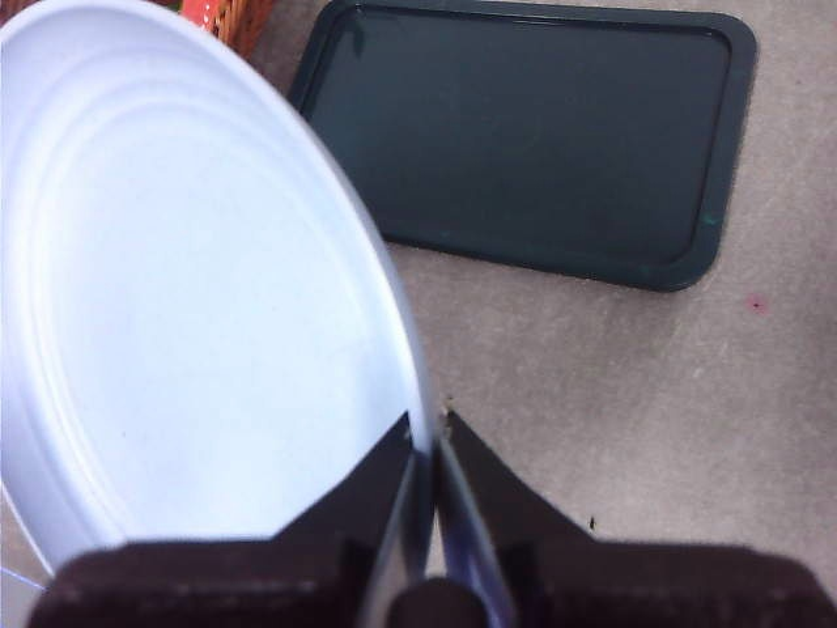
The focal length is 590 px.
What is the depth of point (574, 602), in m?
0.053
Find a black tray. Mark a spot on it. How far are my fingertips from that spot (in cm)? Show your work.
Where the fingertips would meet: pixel (433, 453), depth ≈ 12.3 cm
Black tray: pixel (547, 138), depth ≈ 33.8 cm
Forward = object depth - fingertip depth = 33.8 - 12.3 = 21.5 cm
Right of the fingertips ≈ 6.7 cm
Down from the fingertips ≈ -12.9 cm
Straight-line distance = √(forward² + right² + down²) = √(21.5² + 6.7² + (-12.9)²) = 26.0 cm
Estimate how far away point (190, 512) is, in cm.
19.2
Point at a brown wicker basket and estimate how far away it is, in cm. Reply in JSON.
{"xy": [239, 20], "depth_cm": 34.5}
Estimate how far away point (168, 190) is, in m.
0.165
